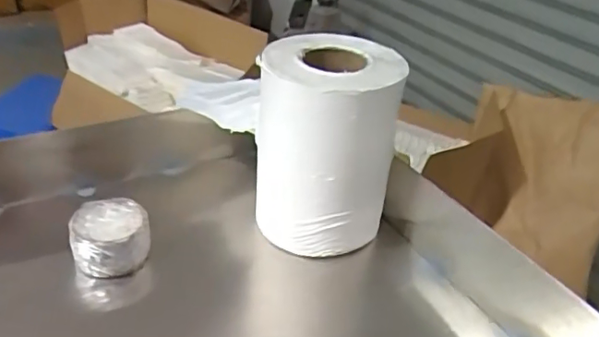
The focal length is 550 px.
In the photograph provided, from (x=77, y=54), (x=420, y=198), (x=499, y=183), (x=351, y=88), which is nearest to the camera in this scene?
(x=351, y=88)

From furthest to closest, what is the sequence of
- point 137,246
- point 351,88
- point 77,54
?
point 77,54, point 137,246, point 351,88

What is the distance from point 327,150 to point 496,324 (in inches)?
10.73

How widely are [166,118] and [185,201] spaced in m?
0.14

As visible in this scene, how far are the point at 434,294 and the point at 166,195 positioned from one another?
1.367 feet

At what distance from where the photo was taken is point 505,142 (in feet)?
4.64

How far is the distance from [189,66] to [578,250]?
1.39 metres

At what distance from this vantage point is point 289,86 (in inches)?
22.11

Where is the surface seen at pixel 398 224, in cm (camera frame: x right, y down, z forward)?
(13.6, 7.7, 75.7)

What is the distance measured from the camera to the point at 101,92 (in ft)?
6.70

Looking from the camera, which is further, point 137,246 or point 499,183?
point 499,183

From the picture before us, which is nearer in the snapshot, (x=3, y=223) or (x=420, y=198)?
(x=420, y=198)

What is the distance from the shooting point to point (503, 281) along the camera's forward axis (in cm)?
60.0

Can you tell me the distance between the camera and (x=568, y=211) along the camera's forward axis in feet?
5.25

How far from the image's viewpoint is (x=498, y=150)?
142.7 cm

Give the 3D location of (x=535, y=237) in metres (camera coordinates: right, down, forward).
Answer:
(0.722, 0.212, 1.687)

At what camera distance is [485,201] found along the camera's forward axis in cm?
165.1

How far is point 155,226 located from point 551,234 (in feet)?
4.20

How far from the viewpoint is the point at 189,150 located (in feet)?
2.72

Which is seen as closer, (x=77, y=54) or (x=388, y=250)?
(x=388, y=250)

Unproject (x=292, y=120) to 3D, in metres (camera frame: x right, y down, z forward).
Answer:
(-0.008, -0.052, 0.594)

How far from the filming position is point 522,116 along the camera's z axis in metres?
1.67

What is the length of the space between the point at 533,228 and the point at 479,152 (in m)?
0.45
